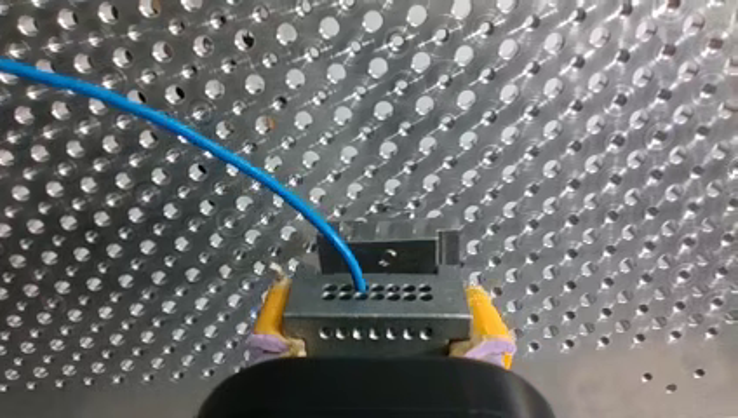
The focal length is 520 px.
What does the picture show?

A gripper with orange-yellow fingers is at a grey block with rows of holes, and a blue cable runs into one of the holes, with perforated metal behind.

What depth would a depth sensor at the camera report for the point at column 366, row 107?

255 mm

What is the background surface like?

It is a shiny, silvery metal surface full of small holes.

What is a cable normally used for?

A cable is normally used to carry power or signals.

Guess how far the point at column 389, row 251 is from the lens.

148 mm

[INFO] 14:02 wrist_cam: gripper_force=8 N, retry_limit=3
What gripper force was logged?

The logged gripper force was 8 N.

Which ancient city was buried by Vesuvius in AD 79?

Pompeii

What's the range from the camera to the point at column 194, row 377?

334 mm

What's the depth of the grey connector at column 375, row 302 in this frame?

118 mm

